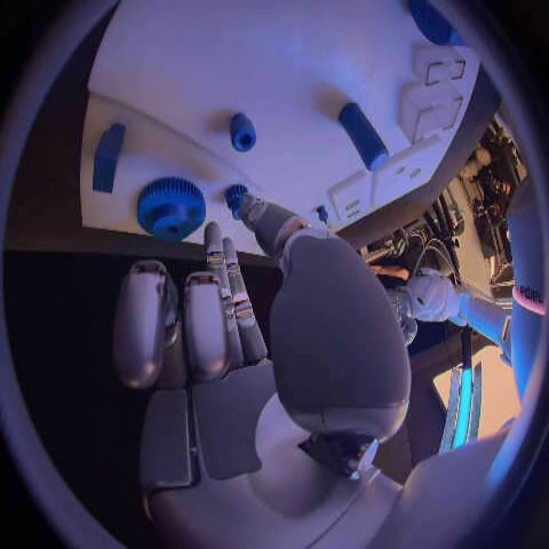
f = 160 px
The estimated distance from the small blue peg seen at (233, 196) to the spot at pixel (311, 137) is 7.5cm.
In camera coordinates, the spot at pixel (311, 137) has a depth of 9.5cm.
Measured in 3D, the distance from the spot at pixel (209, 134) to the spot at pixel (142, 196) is 7.2cm.
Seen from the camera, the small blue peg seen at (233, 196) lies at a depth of 12.6cm.
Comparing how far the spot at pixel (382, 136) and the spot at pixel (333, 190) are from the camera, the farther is the spot at pixel (333, 190).
